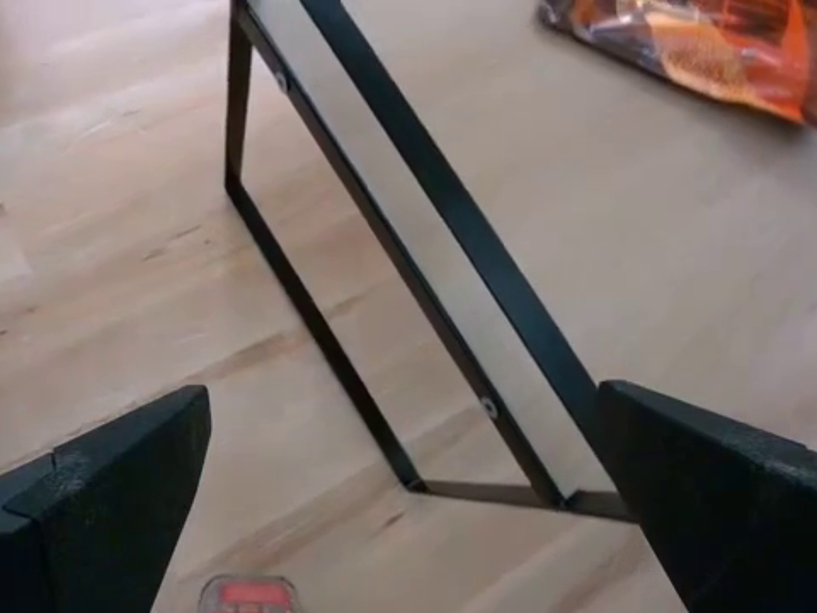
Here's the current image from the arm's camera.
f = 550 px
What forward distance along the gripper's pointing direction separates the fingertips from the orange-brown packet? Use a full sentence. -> Measured along the approach axis, the fingertips are short of the orange-brown packet by 5.1 in.
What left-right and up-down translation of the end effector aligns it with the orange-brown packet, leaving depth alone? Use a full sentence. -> The lateral and vertical move bringing the gripper in line with the orange-brown packet is 6.0 in right and 3.0 in up.
